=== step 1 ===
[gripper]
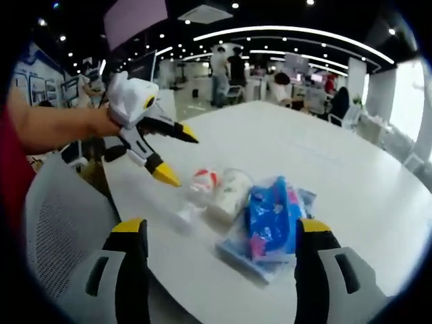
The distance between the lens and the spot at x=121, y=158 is 0.425 m.
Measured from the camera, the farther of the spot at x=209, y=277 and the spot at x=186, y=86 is the spot at x=186, y=86.
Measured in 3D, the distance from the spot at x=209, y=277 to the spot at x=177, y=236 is 0.094 m.
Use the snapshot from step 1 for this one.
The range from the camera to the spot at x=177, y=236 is 0.221 m.
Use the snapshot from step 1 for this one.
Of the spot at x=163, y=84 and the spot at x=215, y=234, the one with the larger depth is the spot at x=163, y=84.
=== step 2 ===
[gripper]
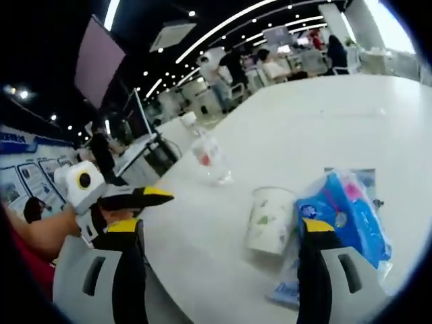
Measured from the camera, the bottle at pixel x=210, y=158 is 0.293 m away.
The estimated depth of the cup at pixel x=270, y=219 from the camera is 0.146 m.
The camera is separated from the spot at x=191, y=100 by 4.737 m.
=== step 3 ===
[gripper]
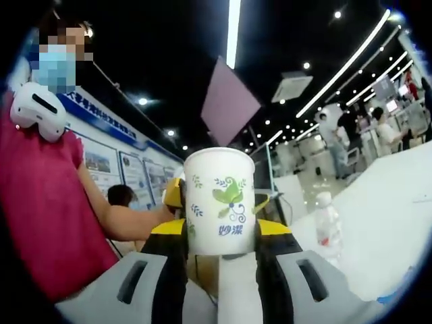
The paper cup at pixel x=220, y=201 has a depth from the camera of 0.096 m.
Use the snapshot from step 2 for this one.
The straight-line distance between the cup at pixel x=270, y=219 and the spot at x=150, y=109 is 5.431 m.
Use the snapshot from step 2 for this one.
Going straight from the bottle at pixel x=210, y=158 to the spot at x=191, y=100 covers 5.005 m.
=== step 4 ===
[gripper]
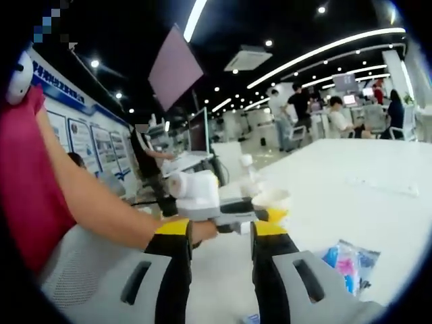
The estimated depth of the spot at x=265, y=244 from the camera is 0.074 m.
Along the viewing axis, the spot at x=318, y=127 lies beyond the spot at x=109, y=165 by 0.571 m.
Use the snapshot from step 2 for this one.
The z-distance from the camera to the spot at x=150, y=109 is 4.575 m.
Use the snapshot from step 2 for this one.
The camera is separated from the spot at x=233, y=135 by 0.535 m.
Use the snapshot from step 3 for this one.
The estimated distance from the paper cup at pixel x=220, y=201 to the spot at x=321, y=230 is 0.264 m.
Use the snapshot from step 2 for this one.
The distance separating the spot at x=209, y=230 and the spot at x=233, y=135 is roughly 0.373 m.
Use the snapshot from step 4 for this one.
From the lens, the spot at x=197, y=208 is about 0.190 m away.
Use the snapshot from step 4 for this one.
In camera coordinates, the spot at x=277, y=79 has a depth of 4.477 m.
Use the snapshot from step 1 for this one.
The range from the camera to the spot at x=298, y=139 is 0.536 m.
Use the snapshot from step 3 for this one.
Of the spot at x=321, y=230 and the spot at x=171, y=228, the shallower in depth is the spot at x=171, y=228.
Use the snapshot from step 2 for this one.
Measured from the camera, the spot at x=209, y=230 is 0.246 m away.
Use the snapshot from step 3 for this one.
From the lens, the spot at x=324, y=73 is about 2.580 m away.
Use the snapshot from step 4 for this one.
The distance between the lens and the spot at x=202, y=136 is 0.747 m.
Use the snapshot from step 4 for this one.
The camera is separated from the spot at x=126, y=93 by 2.941 m.
